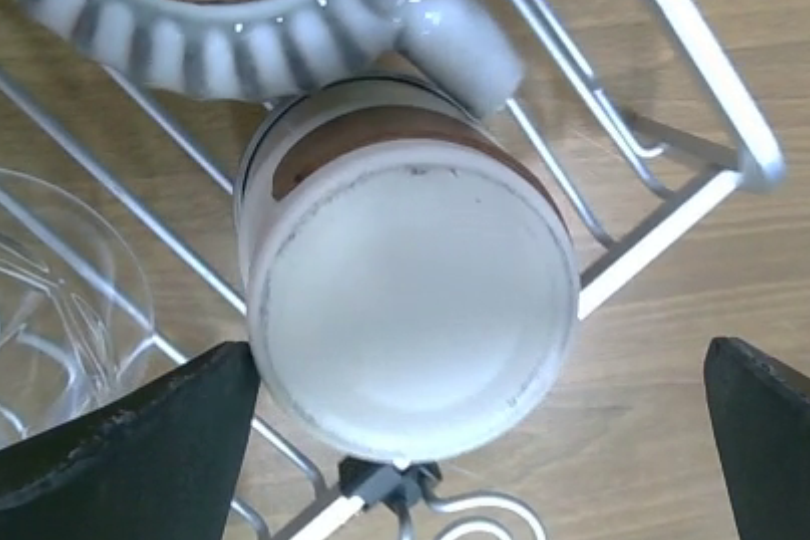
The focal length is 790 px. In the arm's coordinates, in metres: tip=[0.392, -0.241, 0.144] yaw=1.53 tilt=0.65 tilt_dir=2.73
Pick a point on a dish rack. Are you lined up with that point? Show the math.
Dish rack: at (718, 169)
Where the gripper would land, going straight down: (472, 348)
Error right in the picture ~ 0.091 m
Error up in the picture ~ 0.021 m
Picture right, in the arm's axes = (cos(yaw), sin(yaw)) = (cos(1.53), sin(1.53)) = (0.041, 0.999)
Picture up, in the arm's axes = (-sin(yaw), cos(yaw)) = (-0.999, 0.041)
Move = error right * picture right + error up * picture up = 0.091 * (0.041, 0.999) + 0.021 * (-0.999, 0.041) = (-0.017, 0.092) m
New position = tip + move = (0.392, -0.241) + (-0.017, 0.092) = (0.375, -0.149) m
Length of the move = sqrt((-0.017)**2 + 0.092**2) = 0.094 m
Lined up (within 0.02 m)? 0.094 >= 0.02, so no
